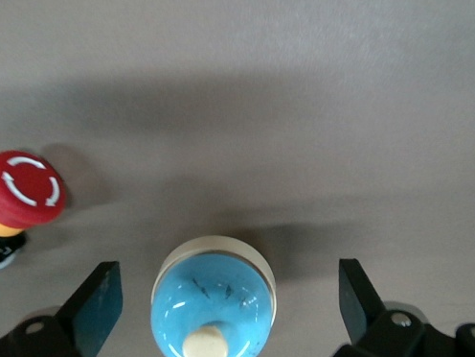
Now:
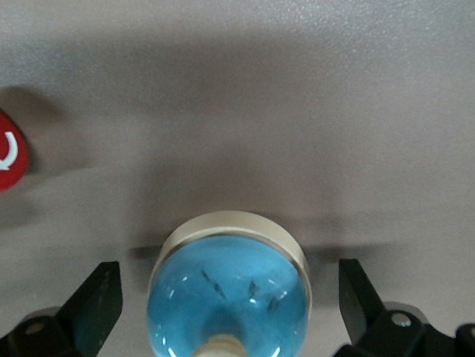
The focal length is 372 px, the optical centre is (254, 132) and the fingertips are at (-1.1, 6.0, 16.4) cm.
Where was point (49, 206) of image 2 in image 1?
[78, 233]
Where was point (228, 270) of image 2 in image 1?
[211, 279]
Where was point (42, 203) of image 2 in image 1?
[73, 231]
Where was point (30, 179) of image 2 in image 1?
[65, 213]
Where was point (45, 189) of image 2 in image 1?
[75, 220]
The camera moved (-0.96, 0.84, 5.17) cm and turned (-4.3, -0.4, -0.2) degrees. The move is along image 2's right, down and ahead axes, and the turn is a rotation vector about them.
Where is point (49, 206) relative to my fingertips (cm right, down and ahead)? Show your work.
In image 1: (78, 233)
Lens distortion: small
Without the rotation = (78, 233) rotated by (4.3, 0.4, 0.2) degrees = (84, 203)
Shift in x = 84 − 49 = 35 px
Pixels from centre = 84 − 254 = -170 px
Depth = (focal length × move right − pixels from centre × move ahead) / shift = (372 × (-0.96) − (-170) × 5.17) / 35 = (-357.12 − (-878.9)) / 35 = 521.78 / 35 = 14.9 cm
Right of the camera = (x − centre x) × depth / focal length = (49 − 254) × 14.9 / 372 = -8.2 cm
Down from the camera = (y − centre y) × depth / focal length = (206 − 132) × 14.9 / 372 = 3.0 cm
From the fingertips = (right, down, depth) − fingertips = (-8.2, 3.0, 14.9) − (-1.1, 6.0, 16.4) = (-7.1, -3.0, -1.5) cm
If I closed now, would that point be between the fingertips? no
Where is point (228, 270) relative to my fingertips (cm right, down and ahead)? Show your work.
In image 1: (211, 279)
Lens distortion: small
Without the rotation = (211, 279) rotated by (4.3, 0.4, 0.2) degrees = (214, 247)
Shift in y = 247 − 270 = -23 px
Pixels from centre = 247 − 132 = 115 px
Depth = (focal length × move down − pixels from centre × move ahead) / shift = (372 × 0.84 − 115 × 5.17) / (-23) = (312.48 − 594.55) / (-23) = -282.07 / (-23) = 12.3 cm
Right of the camera = (x − centre x) × depth / focal length = (228 − 254) × 12.3 / 372 = -0.9 cm
Down from the camera = (y − centre y) × depth / focal length = (270 − 132) × 12.3 / 372 = 4.6 cm
From the fingertips = (right, down, depth) − fingertips = (-0.9, 4.6, 12.3) − (-1.1, 6.0, 16.4) = (0.2, -1.4, -4.1) cm
If I closed now, would that point be between the fingertips? no
